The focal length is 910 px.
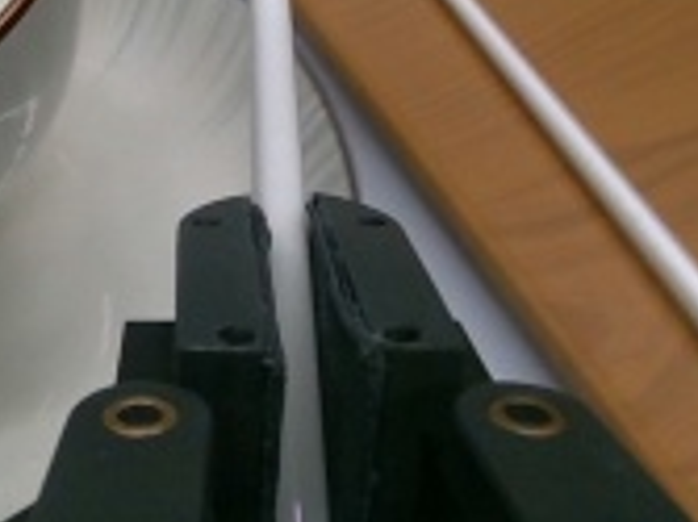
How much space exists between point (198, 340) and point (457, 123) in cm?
13.8

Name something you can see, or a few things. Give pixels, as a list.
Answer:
- chopstick (269, 14)

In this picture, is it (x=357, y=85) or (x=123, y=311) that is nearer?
(x=123, y=311)

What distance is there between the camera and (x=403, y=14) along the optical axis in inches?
8.71

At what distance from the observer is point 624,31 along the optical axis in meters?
0.227

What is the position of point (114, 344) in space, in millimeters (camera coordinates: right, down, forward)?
(-43, 15, 161)

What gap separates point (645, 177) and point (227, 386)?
14.7 centimetres

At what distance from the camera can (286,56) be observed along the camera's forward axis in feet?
0.465

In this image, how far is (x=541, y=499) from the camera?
65 mm

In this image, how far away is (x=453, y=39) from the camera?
0.219m

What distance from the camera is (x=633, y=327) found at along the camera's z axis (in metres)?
0.183

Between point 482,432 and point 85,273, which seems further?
point 85,273

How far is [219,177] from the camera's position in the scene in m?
0.179

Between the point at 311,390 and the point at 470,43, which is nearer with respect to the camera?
the point at 311,390

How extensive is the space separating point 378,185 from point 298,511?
11.5 cm

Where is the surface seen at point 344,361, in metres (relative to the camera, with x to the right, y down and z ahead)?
(-0.001, 0.009, 0.086)

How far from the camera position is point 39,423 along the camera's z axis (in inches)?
5.98

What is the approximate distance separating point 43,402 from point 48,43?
6.5 centimetres
